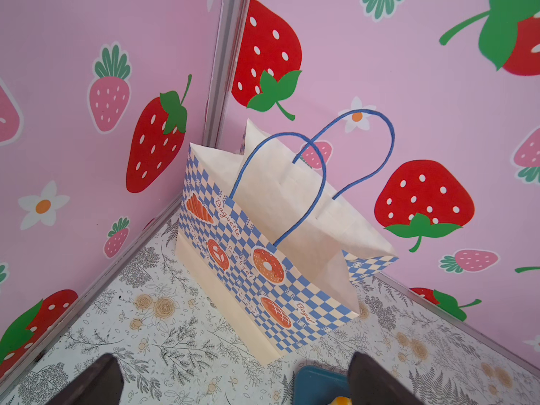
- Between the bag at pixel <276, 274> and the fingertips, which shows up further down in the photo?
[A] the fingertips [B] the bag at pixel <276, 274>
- [A]
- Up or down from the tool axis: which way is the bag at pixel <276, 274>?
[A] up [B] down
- [B]
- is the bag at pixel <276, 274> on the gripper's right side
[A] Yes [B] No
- [A]
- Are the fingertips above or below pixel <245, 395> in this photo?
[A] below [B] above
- [B]
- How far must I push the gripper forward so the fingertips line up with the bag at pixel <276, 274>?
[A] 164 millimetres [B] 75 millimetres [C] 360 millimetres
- [A]
